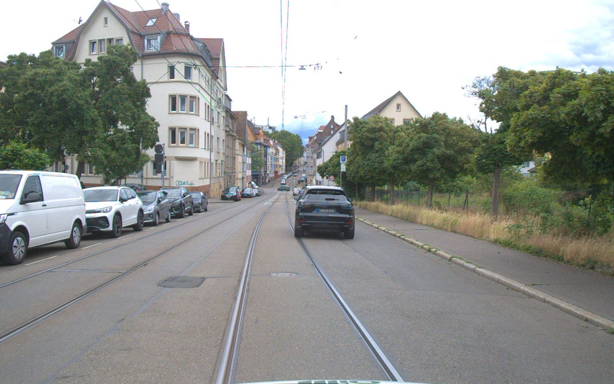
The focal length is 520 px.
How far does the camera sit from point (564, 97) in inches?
380

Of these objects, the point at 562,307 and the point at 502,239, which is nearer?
the point at 562,307

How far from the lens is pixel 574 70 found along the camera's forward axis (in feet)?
35.0

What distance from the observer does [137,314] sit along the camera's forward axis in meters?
6.49

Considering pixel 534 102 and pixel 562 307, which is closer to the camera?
pixel 562 307

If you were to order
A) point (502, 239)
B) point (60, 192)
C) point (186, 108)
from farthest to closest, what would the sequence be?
point (186, 108)
point (502, 239)
point (60, 192)

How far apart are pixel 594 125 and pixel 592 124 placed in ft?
1.01

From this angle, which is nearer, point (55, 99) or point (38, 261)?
point (38, 261)

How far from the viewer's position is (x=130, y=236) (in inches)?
665

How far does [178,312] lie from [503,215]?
514 inches

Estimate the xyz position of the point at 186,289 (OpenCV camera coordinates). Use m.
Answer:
(-2.00, 1.52, 8.20)

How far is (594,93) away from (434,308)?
4.51 metres

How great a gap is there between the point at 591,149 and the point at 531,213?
7102mm

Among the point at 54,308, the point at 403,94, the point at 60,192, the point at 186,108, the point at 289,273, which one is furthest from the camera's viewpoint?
the point at 403,94

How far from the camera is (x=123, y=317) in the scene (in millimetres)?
6328

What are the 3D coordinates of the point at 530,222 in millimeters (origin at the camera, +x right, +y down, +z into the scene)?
(6278, 930, 14830)

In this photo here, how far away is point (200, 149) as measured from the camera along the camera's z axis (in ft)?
188

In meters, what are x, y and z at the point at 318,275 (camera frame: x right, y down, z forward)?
(0.13, 1.53, 9.62)

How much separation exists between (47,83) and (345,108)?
3920cm

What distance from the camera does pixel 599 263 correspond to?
10759 mm

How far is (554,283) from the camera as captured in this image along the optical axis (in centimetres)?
933

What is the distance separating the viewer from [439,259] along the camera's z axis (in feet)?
42.0

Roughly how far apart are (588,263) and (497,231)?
202 inches
